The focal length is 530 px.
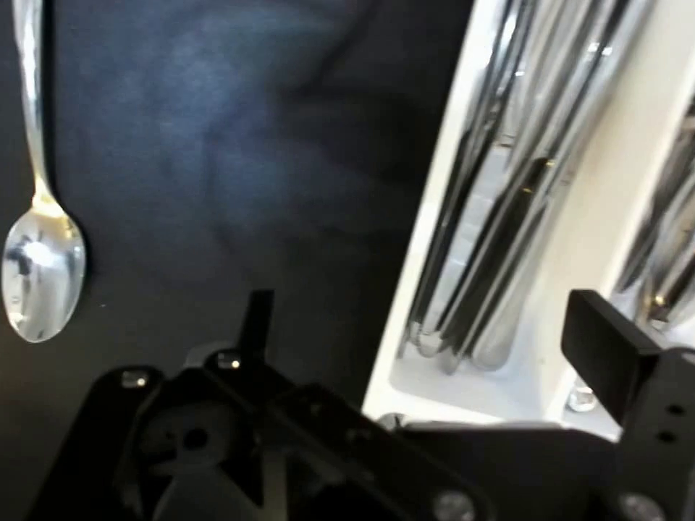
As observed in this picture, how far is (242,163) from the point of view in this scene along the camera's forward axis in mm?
266

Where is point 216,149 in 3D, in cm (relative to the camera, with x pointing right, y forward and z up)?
(-6.6, 26.3, 5.6)

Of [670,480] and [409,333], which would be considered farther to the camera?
[409,333]

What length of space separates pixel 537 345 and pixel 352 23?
7.60 inches

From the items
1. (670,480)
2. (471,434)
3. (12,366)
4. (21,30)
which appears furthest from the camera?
(12,366)

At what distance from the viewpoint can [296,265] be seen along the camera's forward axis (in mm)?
283

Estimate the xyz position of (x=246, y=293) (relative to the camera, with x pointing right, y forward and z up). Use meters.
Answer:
(-0.055, 0.285, -0.018)

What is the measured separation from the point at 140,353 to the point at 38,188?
0.100 metres

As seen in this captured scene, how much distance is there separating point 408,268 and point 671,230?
0.156m

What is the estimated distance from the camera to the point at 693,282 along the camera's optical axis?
0.982ft

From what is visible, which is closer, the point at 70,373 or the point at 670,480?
the point at 670,480

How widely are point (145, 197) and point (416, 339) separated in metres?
0.164

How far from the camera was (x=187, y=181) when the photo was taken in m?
0.266

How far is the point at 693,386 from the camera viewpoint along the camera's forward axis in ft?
0.341

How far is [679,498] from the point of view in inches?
2.83

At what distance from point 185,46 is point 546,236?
8.08 inches

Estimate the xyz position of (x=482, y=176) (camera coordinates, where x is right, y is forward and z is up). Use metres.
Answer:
(0.066, 0.266, 0.041)

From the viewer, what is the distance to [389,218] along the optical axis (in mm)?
281

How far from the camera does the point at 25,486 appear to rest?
0.304m

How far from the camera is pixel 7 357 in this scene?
0.281 m

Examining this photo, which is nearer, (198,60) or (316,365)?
(198,60)

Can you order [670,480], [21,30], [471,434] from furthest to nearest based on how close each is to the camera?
[21,30]
[471,434]
[670,480]

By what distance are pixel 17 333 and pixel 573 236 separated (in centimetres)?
29.9
